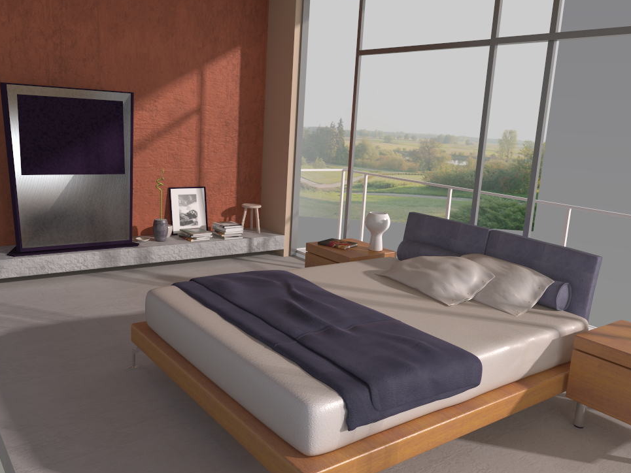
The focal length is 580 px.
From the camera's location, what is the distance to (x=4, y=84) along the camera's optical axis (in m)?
5.20

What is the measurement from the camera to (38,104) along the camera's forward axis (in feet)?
17.6

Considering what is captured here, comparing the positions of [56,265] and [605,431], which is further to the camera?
[56,265]

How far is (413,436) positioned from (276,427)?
0.64 metres

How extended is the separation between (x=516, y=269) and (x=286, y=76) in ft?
13.1

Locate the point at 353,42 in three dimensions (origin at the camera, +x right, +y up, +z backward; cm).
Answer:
(149, 763, -2282)

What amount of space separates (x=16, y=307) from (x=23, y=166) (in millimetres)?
1352

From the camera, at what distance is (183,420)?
10.7ft

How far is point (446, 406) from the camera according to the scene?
9.47 feet

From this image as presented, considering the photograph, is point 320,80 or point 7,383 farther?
point 320,80

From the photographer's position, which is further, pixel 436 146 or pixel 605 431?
pixel 436 146

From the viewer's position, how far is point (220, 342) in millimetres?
2952

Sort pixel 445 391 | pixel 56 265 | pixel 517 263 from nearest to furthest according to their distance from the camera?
pixel 445 391 → pixel 517 263 → pixel 56 265

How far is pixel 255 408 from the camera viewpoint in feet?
8.73

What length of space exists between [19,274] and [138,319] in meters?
1.48

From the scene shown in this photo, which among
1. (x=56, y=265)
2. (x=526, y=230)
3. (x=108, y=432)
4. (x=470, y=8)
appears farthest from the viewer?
(x=470, y=8)

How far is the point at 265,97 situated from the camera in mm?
7264

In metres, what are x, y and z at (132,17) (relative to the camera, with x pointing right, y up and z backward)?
(-1.93, 2.31, -6.12)

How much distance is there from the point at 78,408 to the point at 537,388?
103 inches

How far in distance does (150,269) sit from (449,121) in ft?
62.6

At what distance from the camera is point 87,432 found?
307 cm

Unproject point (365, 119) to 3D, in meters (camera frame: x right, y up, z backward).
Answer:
(2.03, 4.71, -23.38)

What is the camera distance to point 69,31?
5.78 m
